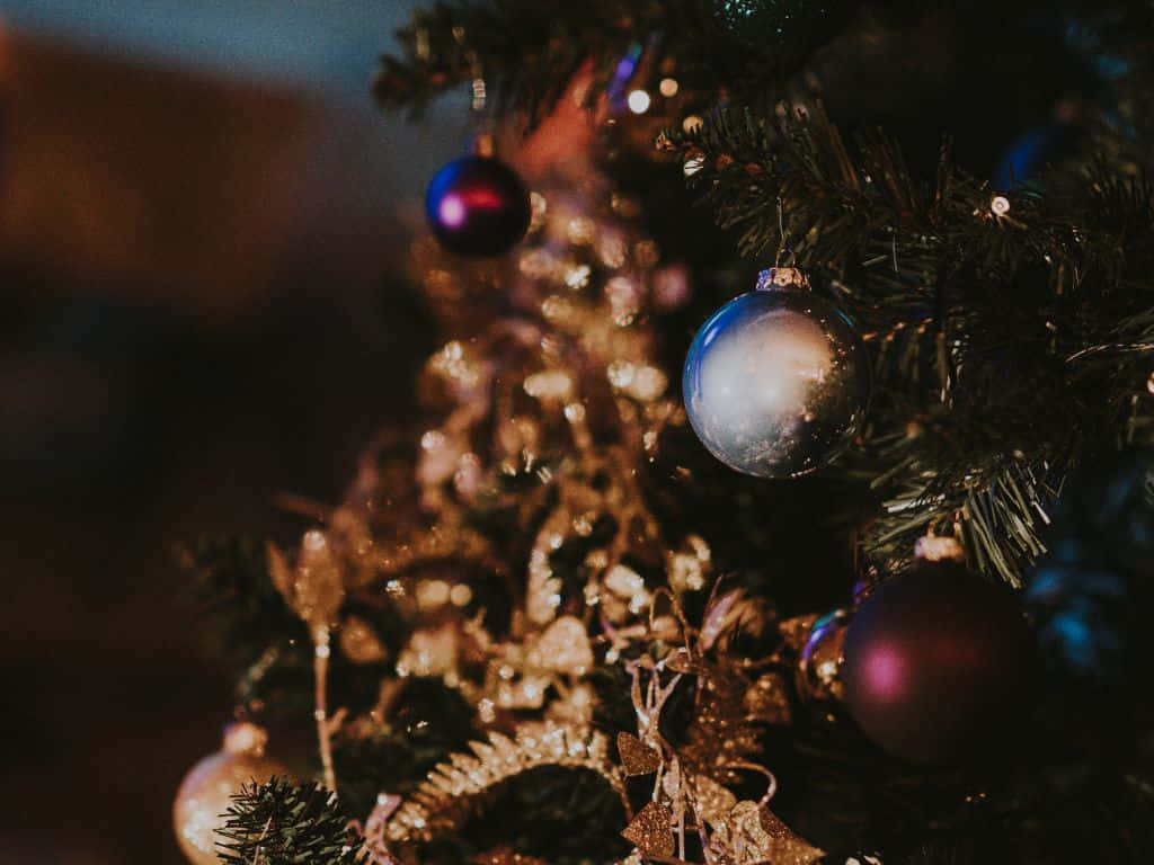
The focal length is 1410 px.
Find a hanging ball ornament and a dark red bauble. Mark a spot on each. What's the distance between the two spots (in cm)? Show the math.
Hanging ball ornament: pixel (777, 379), depth ≈ 45.6 cm
Dark red bauble: pixel (935, 663), depth ≈ 42.2 cm
Offset across the image ≈ 9.6 cm
Depth offset = 45.6 - 42.2 = 3.4 cm
Straight-line distance = √(offset across the image² + depth offset²) = √(9.6² + 3.4²) = 10.2 cm
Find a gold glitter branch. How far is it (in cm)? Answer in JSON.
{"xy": [496, 770], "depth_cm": 53.5}
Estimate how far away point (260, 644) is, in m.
0.66
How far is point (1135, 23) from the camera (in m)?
0.62
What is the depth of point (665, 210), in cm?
69.9
